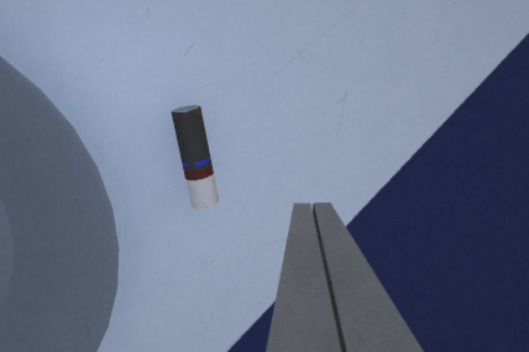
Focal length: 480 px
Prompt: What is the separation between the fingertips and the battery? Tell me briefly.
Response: Roughly 12.0 cm.

